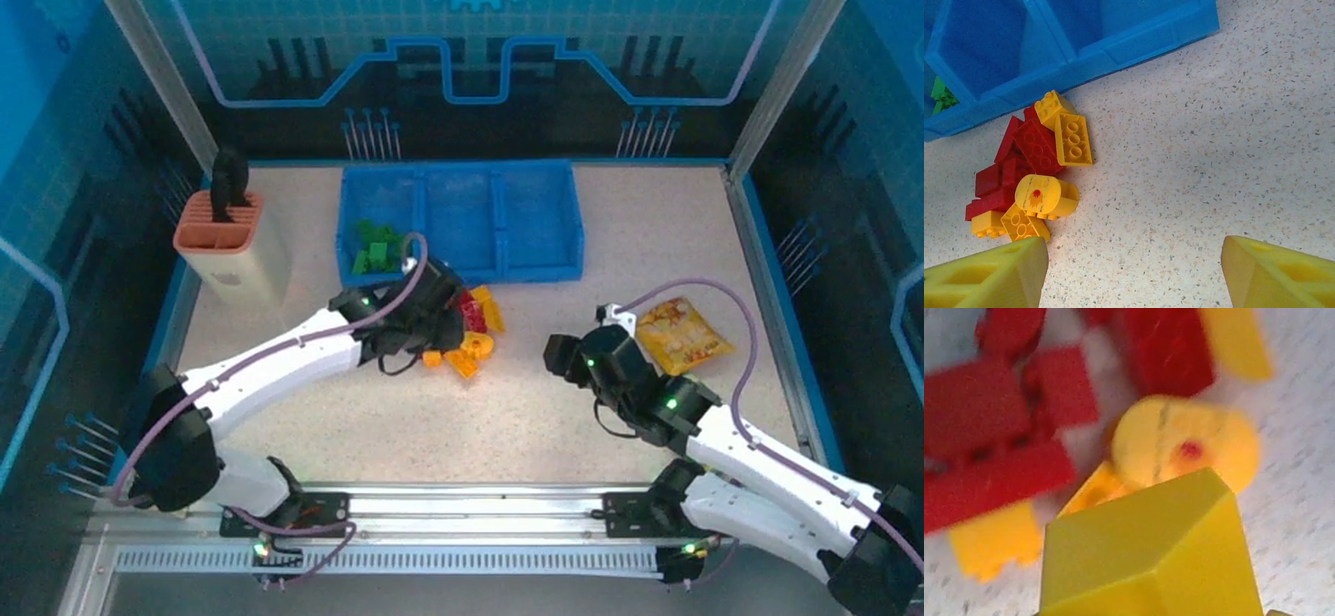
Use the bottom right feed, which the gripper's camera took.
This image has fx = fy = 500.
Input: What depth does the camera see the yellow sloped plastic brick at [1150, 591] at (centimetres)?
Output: about 6.9 centimetres
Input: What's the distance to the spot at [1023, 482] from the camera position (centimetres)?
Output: about 19.1 centimetres
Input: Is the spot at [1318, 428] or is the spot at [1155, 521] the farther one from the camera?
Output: the spot at [1318, 428]
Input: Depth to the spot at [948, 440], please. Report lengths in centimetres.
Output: about 18.7 centimetres
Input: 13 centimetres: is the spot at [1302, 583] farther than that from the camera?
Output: yes
